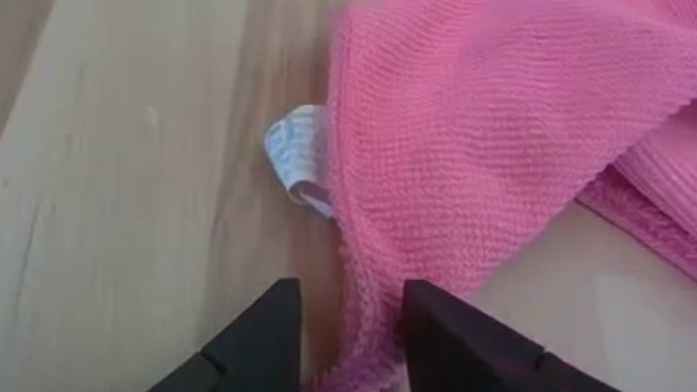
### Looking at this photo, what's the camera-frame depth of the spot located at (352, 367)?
roughly 0.103 metres

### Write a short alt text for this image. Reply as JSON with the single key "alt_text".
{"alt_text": "Dark gripper fingers on either side of the edge of a pink ribbed cloth on a wooden surface"}

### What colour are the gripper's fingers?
Black or very dark grey

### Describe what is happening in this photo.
A gripper with two dark fingers is positioned around the edge of a crumpled pink cloth. The cloth has a ribbed texture and a small pale tag sticking out from its edge. It lies on a light wooden surface.

